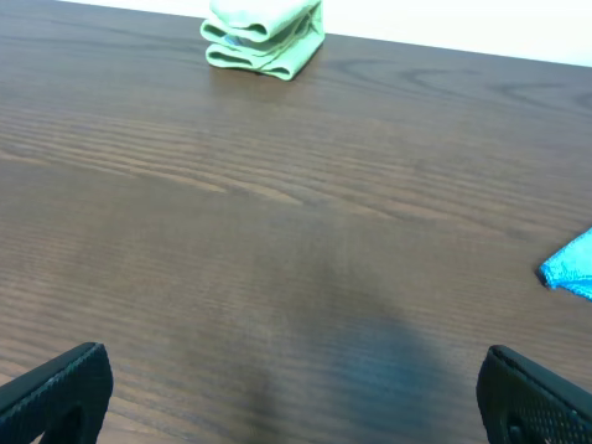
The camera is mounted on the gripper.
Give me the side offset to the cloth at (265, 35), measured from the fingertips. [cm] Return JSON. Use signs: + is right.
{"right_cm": -2.8}

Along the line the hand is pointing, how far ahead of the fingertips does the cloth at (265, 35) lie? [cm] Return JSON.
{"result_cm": 40.1}

